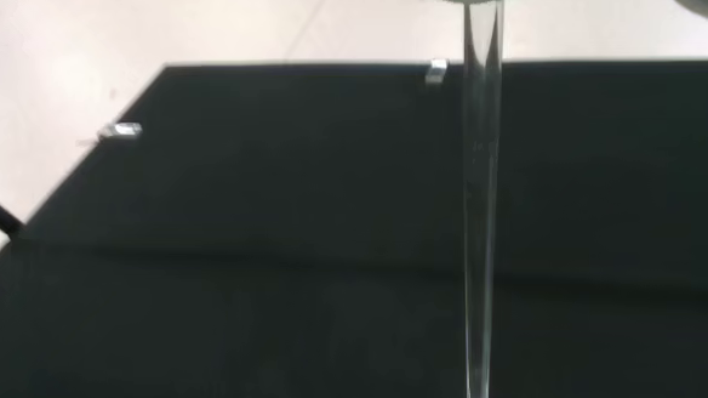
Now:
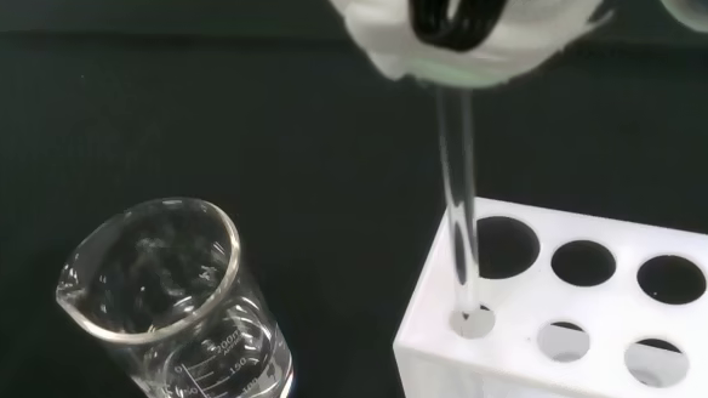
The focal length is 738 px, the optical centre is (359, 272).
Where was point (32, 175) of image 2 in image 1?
[106, 370]
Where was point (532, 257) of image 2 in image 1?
out of view
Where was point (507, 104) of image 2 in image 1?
[504, 324]
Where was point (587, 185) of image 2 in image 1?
[572, 396]
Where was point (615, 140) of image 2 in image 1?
[593, 359]
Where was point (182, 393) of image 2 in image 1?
out of view
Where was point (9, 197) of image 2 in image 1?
[86, 389]
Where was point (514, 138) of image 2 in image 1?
[511, 353]
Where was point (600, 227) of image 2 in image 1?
out of view
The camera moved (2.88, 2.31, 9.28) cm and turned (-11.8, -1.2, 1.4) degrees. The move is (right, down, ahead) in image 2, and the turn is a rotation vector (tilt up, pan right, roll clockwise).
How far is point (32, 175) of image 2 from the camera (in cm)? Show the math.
Match in image 1: (106, 370)
Lens distortion: small
Corrected for the turn = (106, 370) rotated by (11.8, 1.2, -1.4) degrees = (125, 223)
Parallax in x = 125 - 32 = 93 px
Pixels from centre = 125 - 359 = -234 px
Depth = (focal length · move right - pixels from centre · move ahead) / parallax = (738 · 2.88 - (-234) · 9.28) / 93 = (2125.44 - (-2171.52)) / 93 = 4296.96 / 93 = 46.2 cm
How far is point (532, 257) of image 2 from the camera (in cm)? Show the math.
Match in image 1: out of view, so can't triangulate
Estimated depth ≈ 27.0 cm
